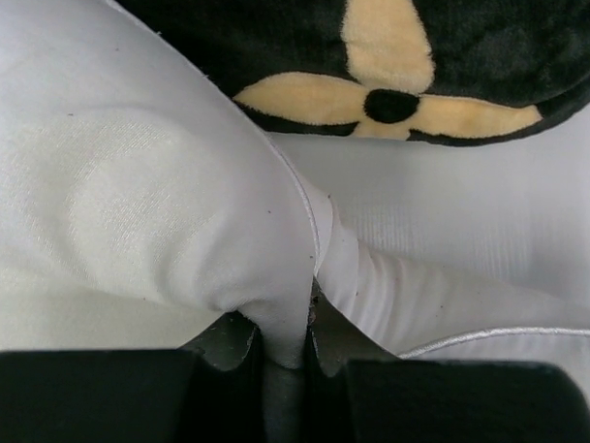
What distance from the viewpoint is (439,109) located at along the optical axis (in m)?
0.221

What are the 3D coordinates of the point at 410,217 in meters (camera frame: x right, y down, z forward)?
(0.086, -0.003, 0.283)

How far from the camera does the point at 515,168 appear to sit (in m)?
0.285

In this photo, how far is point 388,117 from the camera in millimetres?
230

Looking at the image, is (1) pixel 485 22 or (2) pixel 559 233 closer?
(1) pixel 485 22

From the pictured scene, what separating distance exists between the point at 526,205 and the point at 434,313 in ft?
0.380

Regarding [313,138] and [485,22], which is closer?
[485,22]

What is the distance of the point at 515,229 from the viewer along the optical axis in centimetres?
28.5

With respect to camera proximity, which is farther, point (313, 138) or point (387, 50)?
point (313, 138)

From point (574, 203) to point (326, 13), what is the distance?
0.246m

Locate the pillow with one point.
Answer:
(133, 183)

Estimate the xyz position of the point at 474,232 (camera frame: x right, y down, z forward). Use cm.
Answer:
(13.5, 0.8, 28.4)

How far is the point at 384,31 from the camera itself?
17.3 cm

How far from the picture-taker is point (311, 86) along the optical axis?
0.215 m

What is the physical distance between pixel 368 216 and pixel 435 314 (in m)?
0.083

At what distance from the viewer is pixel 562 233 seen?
0.287 m

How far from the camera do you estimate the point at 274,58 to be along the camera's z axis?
19.5cm

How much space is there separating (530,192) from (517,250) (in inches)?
1.78
